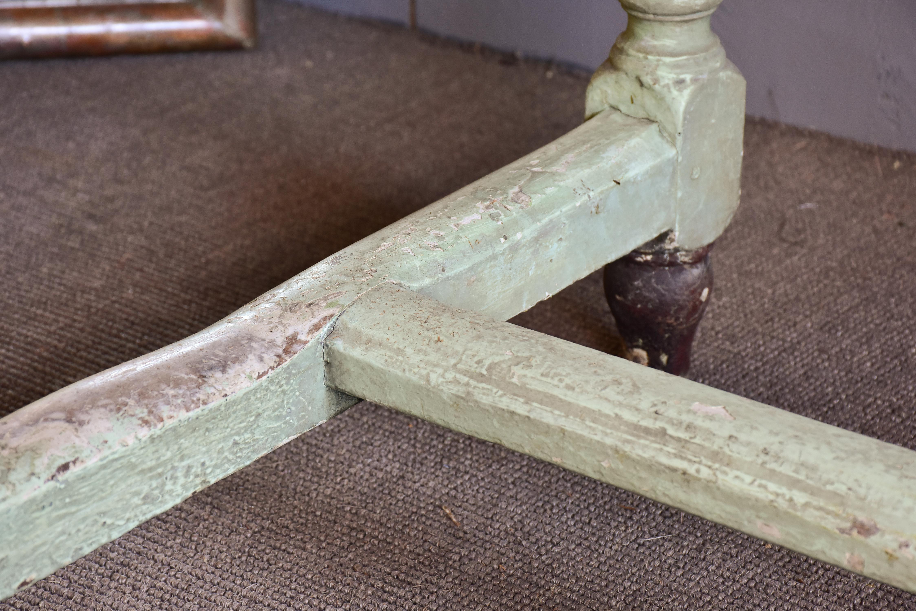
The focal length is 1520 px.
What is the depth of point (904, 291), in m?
0.854
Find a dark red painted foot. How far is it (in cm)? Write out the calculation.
Position in the image: (660, 302)
Edges: (658, 368), (663, 234)
Size in the image = sqrt((663 - 658)**2 + (368 - 234)**2) = 134 px
Physical size ~ 6.6 cm
Depth = focal length * physical size / size in the image = 1520 * 6.6 / 134 = 74.9 cm
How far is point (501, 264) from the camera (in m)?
0.643
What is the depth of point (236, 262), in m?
0.911
